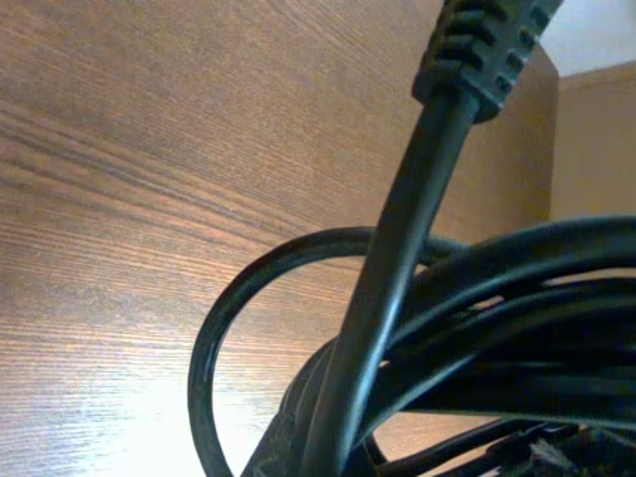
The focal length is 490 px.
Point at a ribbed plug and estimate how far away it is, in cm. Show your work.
Pixel: (487, 32)
Edges: (435, 29), (524, 64)
Size in pixels = √((524 - 435)² + (64 - 29)²) = 96 px
Physical size ≈ 1.6 cm
Distance from the camera = focal length × physical size / size in pixels = 490 × 1.6 / 96 = 8.2 cm
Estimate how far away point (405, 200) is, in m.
0.076
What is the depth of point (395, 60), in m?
0.456
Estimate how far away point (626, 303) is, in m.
0.083
